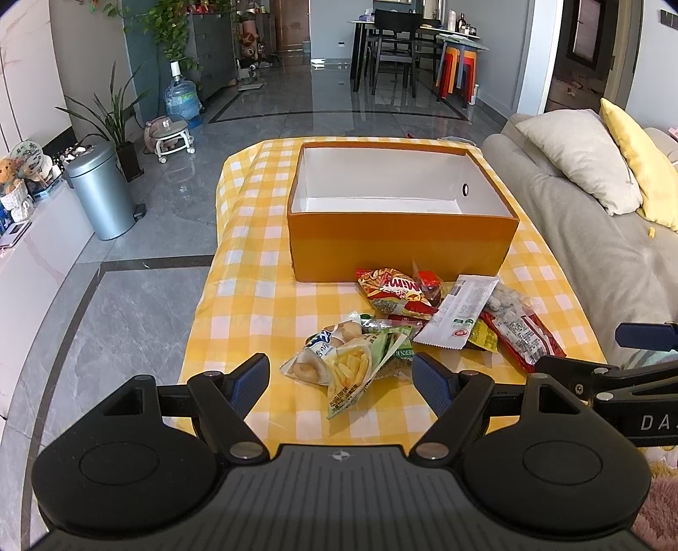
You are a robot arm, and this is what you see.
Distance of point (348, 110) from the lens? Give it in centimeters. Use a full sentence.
The estimated depth of point (348, 110) from the camera is 221.9 cm.
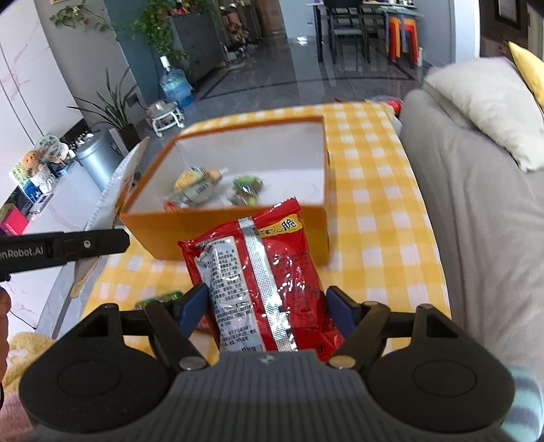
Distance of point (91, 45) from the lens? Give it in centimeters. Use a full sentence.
The estimated depth of point (91, 45) from the camera is 128.3 cm.
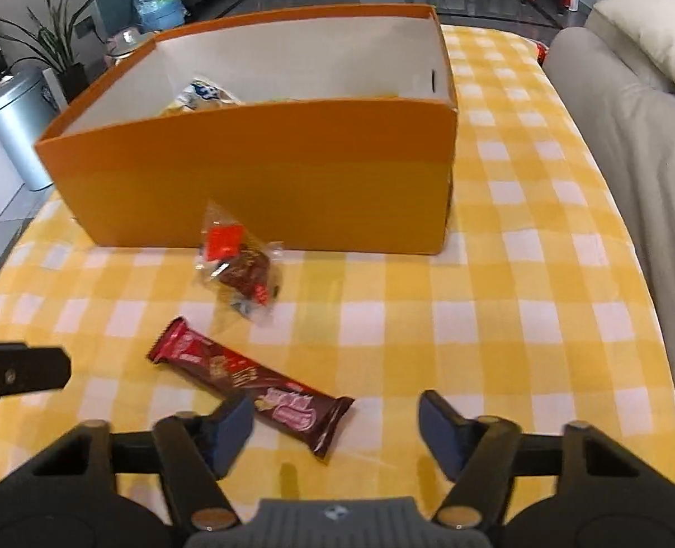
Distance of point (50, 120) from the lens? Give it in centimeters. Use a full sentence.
The estimated depth of point (50, 120) from the camera is 110.6 cm.
